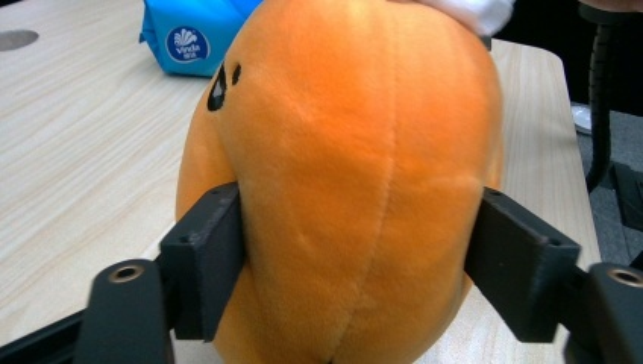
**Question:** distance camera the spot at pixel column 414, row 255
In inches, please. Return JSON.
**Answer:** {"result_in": 2.6}

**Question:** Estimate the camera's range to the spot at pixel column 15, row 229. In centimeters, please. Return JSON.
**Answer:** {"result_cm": 17.7}

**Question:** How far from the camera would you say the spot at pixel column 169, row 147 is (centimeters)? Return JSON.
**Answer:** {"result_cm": 22.6}

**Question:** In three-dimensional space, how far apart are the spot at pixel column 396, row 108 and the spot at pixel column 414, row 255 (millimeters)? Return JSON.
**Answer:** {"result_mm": 30}

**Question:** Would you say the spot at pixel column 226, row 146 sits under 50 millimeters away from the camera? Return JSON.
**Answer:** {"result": false}

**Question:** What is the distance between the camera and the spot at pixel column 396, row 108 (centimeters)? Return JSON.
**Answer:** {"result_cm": 6.3}

